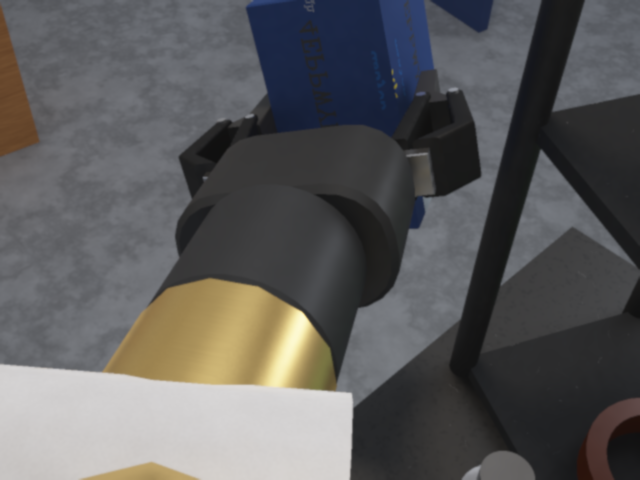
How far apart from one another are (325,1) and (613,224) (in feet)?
0.566

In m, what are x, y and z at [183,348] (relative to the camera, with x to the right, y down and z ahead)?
(-0.035, 0.028, 0.207)

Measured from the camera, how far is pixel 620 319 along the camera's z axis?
629mm

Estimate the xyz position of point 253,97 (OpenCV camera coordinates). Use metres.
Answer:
(-0.158, -0.340, 1.933)

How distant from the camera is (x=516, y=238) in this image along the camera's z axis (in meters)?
1.637

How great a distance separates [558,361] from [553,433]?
0.204ft

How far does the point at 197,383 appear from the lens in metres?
0.196

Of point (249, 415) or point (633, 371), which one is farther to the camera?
point (633, 371)

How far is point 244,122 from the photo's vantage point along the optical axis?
0.395m

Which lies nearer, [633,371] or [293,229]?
[293,229]

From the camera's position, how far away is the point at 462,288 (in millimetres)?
1542

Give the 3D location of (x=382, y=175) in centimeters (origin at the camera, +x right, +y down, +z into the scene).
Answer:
(2.3, -2.4, 30.1)

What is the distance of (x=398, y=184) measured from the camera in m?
0.308

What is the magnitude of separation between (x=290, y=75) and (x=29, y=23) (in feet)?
6.349

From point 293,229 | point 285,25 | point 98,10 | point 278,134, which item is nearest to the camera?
point 293,229

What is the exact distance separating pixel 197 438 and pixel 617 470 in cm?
44.9

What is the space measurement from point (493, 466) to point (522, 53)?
1.810 meters

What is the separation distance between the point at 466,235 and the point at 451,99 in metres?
1.296

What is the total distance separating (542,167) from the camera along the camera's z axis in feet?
5.873

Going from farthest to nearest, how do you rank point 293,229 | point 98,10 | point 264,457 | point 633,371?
point 98,10 > point 633,371 > point 293,229 > point 264,457

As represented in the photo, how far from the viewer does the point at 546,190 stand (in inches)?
68.45

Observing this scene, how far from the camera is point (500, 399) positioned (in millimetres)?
575
